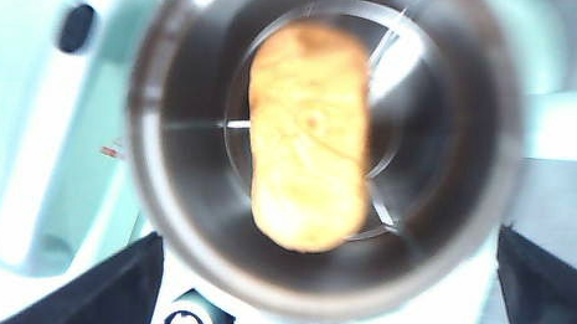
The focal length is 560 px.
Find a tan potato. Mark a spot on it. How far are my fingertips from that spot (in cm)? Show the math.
Where the fingertips would meet: pixel (334, 249), depth ≈ 12.3 cm
Tan potato: pixel (308, 88), depth ≈ 21.6 cm
Forward = object depth - fingertip depth = 21.6 - 12.3 = 9.3 cm
Right of the fingertips ≈ -0.9 cm
Down from the fingertips ≈ -4.0 cm
Total distance = sqrt(forward^2 + right^2 + down^2) = sqrt(9.3^2 + (-0.9)^2 + (-4.0)^2) = 10.2 cm
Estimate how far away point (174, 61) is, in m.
0.212
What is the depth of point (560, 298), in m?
0.093
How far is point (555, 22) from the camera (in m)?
0.331
